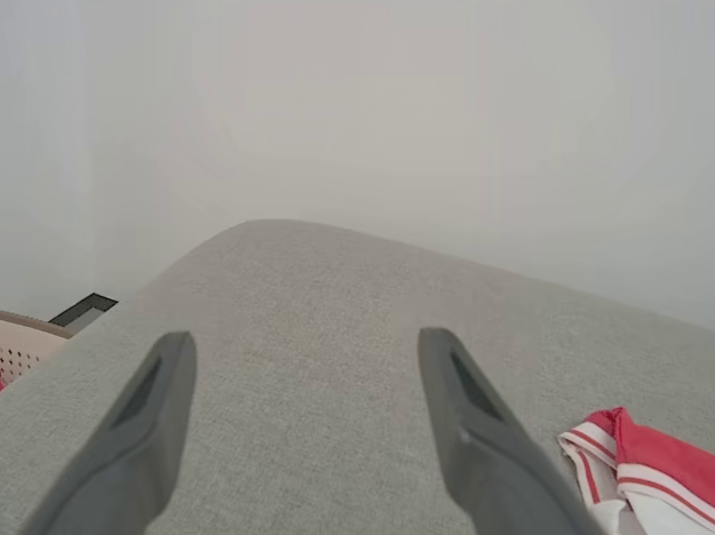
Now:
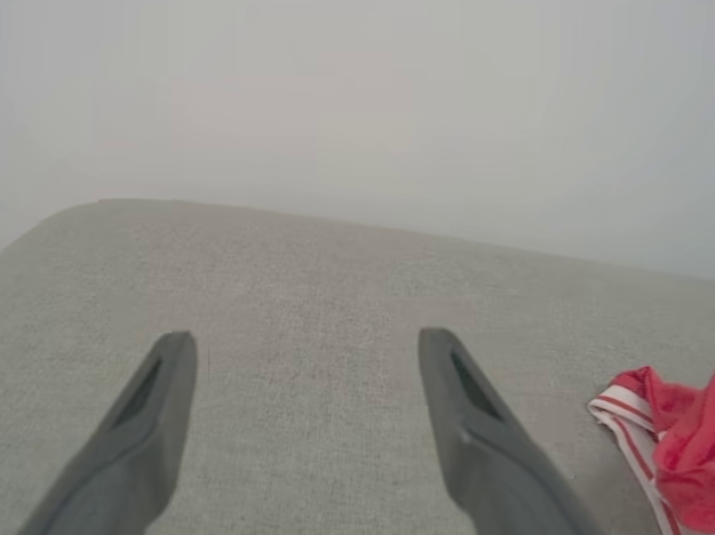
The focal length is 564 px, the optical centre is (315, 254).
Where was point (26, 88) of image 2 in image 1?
[210, 109]
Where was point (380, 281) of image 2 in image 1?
[533, 329]
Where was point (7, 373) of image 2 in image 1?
[207, 359]
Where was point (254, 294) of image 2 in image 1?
[414, 323]
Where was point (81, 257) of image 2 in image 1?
[259, 267]
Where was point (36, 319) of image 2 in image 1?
[226, 317]
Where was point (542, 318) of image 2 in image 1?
[697, 389]
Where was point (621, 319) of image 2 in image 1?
out of view
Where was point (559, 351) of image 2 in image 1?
out of view
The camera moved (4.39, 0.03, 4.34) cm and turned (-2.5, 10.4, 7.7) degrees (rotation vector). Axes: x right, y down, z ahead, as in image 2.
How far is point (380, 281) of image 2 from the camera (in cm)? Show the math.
Match in image 1: (533, 329)
Lens distortion: small
With the camera's turn undone = (533, 329) rotated by (2.5, -10.4, -7.7) degrees = (427, 279)
Parallax in x = 427 - 380 = 47 px
Pixels from centre = 427 - 315 = 112 px
Depth = (focal length * move right - pixels from centre * move ahead) / parallax = (564 * 4.39 - 112 * 4.34) / 47 = (2475.96 - 486.08) / 47 = 1989.88 / 47 = 42.3 cm
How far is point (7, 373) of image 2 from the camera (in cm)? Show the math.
Match in image 1: (207, 359)
Lens distortion: small
With the camera's turn undone = (207, 359) rotated by (2.5, -10.4, -7.7) degrees = (112, 360)
Parallax in x = 112 - 7 = 105 px
Pixels from centre = 112 - 315 = -203 px
Depth = (focal length * move right - pixels from centre * move ahead) / parallax = (564 * 4.39 - (-203) * 4.34) / 105 = (2475.96 - (-881.02)) / 105 = 3356.98 / 105 = 32.0 cm
